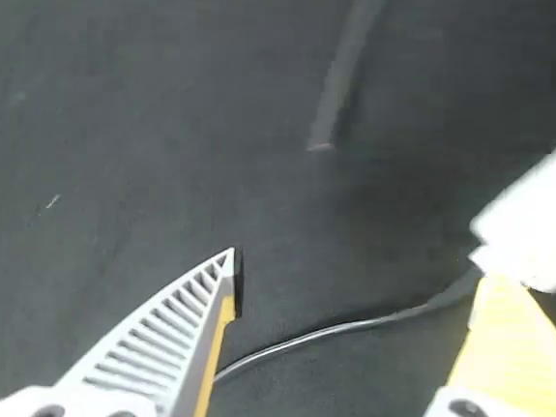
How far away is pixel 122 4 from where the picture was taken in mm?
182

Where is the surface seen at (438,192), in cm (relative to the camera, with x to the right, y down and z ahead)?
(6.3, -0.7, 17.5)

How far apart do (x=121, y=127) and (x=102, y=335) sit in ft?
0.307

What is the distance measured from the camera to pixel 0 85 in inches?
7.55

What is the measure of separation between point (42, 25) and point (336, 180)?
0.144 m

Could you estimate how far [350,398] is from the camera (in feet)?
0.612

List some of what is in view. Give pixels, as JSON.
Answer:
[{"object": "thin black cord", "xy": [350, 328]}]

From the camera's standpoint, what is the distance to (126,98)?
0.186 m

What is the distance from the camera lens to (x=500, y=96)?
0.170m

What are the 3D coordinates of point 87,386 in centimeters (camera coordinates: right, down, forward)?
(-3.5, 3.2, 8.0)

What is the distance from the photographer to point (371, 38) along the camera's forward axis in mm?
172

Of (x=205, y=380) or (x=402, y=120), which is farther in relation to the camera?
(x=402, y=120)

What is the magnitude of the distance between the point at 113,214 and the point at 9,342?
81 millimetres

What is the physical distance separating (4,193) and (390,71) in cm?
17.7

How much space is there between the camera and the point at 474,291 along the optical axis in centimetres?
17.7

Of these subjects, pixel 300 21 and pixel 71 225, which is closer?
pixel 300 21

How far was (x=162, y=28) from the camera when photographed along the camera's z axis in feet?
0.593

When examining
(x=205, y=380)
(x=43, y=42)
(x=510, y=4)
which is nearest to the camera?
(x=205, y=380)
